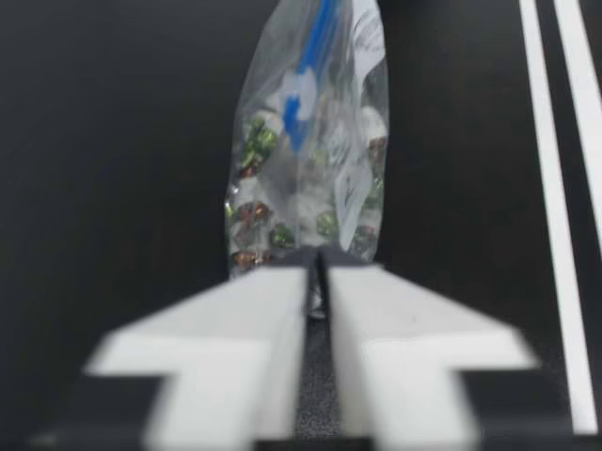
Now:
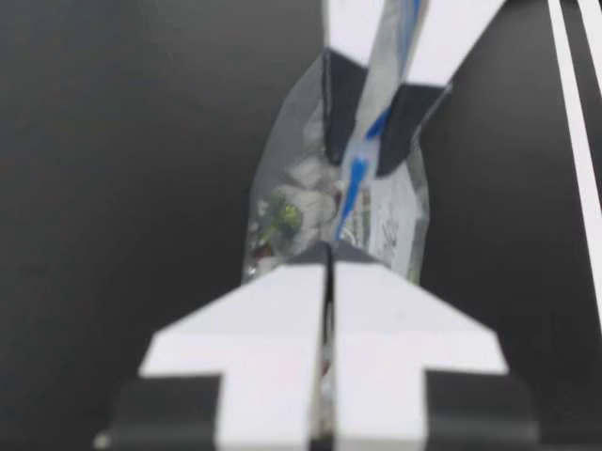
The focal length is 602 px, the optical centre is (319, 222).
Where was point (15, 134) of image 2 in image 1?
[6, 77]
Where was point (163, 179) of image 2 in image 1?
[149, 113]
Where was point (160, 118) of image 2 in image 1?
[141, 57]
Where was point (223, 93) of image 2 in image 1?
[199, 30]
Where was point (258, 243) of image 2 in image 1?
[241, 165]
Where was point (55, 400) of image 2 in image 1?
[69, 309]
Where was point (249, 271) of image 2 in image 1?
[233, 190]
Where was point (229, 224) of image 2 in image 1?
[213, 151]
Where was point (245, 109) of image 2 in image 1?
[221, 45]
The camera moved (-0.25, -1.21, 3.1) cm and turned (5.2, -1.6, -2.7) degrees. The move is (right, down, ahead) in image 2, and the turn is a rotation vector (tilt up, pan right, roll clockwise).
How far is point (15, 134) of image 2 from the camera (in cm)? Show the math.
In image 1: (6, 77)
Lens distortion: small
Without the rotation = (6, 77) rotated by (-5.2, 1.6, 2.7) degrees = (38, 122)
Disparity in x = 38 − 15 = 23 px
Pixels from centre = 38 − 319 = -281 px
Depth = (focal length × move right − pixels from centre × move ahead) / disparity = (602 × (-0.25) − (-281) × 3.1) / 23 = (-150.5 − (-871.1)) / 23 = 720.6 / 23 = 31.3 cm
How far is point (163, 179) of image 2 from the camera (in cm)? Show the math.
In image 1: (149, 113)
Lens distortion: small
Without the rotation = (149, 113) rotated by (-5.2, 1.6, 2.7) degrees = (173, 162)
Disparity in y = 162 − 179 = -17 px
Pixels from centre = 162 − 222 = -60 px
Depth = (focal length × move down − pixels from centre × move ahead) / disparity = (602 × (-1.21) − (-60) × 3.1) / (-17) = (-728.42 − (-186)) / (-17) = -542.42 / (-17) = 31.9 cm
